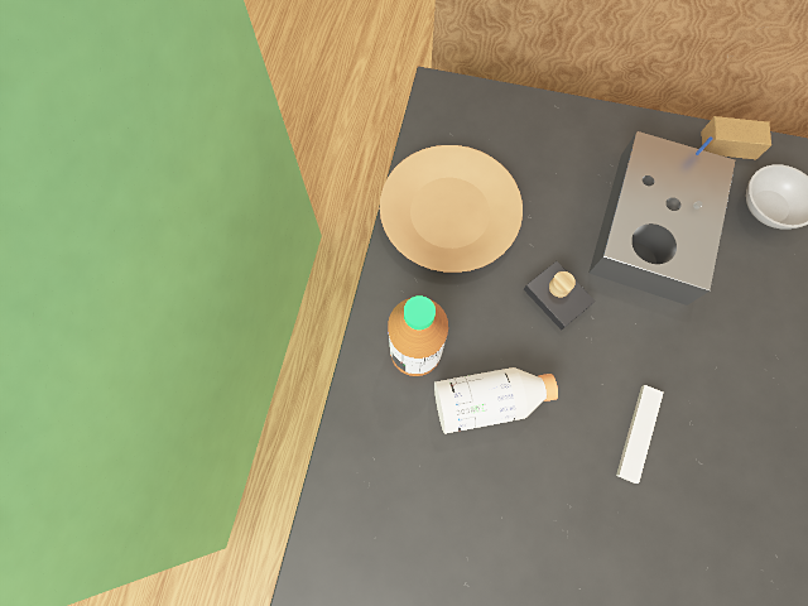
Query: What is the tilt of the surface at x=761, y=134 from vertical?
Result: approx. 90°
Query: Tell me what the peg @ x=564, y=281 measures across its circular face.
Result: approx. 2.6 cm
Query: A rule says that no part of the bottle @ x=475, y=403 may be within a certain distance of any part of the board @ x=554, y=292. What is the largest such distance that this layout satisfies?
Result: approx. 6.7 cm
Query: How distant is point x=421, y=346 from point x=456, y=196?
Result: approx. 27.1 cm
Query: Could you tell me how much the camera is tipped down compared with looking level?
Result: approx. 71°
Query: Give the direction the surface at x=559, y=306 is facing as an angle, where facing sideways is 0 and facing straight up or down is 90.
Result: approx. 90°
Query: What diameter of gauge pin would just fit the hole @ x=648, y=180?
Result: approx. 1.5 cm
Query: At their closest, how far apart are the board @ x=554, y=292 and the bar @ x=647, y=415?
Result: approx. 11.1 cm
